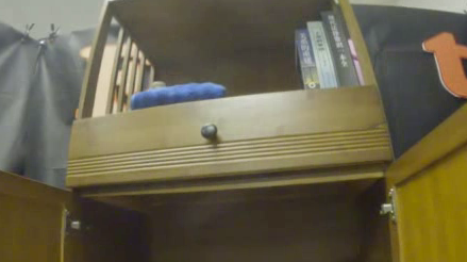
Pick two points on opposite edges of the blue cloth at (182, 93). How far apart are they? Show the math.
True size ≈ 17.5 cm
Opposite edges: (130, 101), (224, 87)
Apparent size = sqrt((224 - 130)^2 + (101 - 87)^2) = 95 px
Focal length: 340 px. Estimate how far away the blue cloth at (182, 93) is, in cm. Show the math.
Depth = focal length * true size / apparent size = 340 * 17.5 / 95 = 62.6 cm
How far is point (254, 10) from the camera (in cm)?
80.6
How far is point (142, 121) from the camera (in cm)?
55.1
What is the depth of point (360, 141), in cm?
48.1
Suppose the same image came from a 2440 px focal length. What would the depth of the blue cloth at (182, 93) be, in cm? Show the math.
Depth = focal length * true size / apparent size = 2440 * 17.5 / 95 = 449.5 cm
